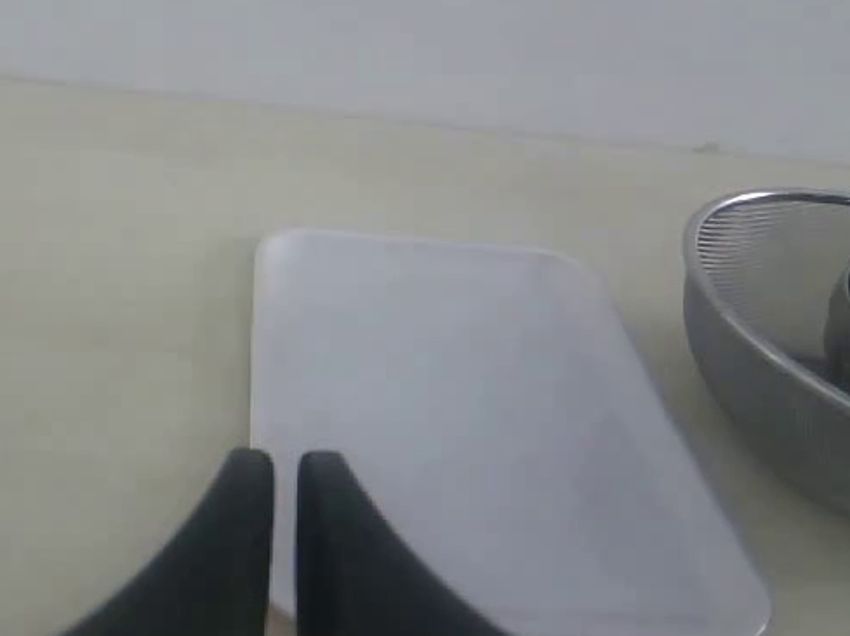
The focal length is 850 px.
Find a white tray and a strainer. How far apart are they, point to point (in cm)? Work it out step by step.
White tray: at (473, 377), depth ≈ 41.8 cm
Strainer: at (772, 256), depth ≈ 45.8 cm
Gap in the image plane ≈ 17.7 cm
Depth gap = 45.8 − 41.8 = 4.0 cm
Total distance = √(gap in the image plane² + depth gap²) = √(17.7² + 4.0²) = 18.1 cm
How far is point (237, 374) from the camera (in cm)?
40.1
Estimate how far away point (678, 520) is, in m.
0.356
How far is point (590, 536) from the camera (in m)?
0.344
